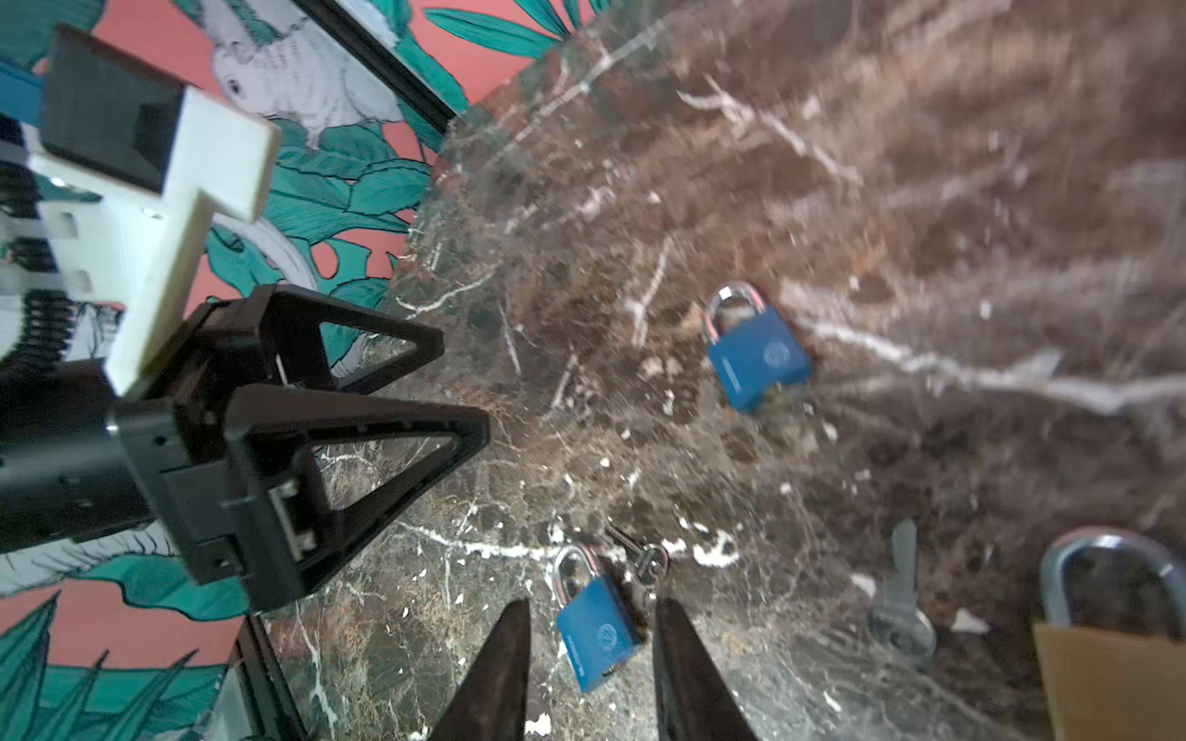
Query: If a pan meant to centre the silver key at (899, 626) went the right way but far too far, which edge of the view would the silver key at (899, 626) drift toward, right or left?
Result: left
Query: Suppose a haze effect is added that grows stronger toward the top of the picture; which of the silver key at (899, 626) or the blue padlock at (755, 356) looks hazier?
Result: the blue padlock
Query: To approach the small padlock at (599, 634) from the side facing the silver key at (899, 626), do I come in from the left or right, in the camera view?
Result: right
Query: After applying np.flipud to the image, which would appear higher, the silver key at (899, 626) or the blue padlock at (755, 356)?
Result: the silver key
